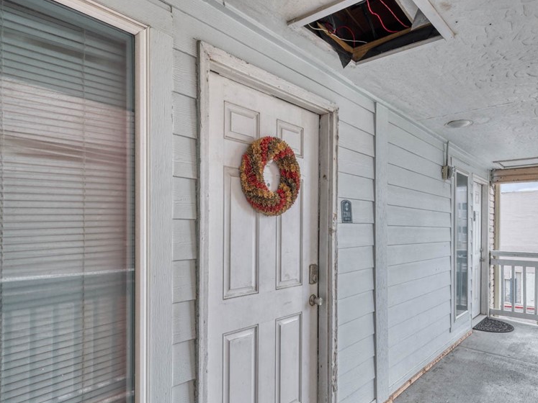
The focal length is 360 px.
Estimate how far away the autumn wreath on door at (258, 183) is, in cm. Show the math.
Edges: (270, 135), (270, 216)
True size: about 39.8 cm
Size in the image = 216 - 135 = 81 px
Distance from the camera = focal length * true size / size in the image = 360 * 39.8 / 81 = 176.9 cm
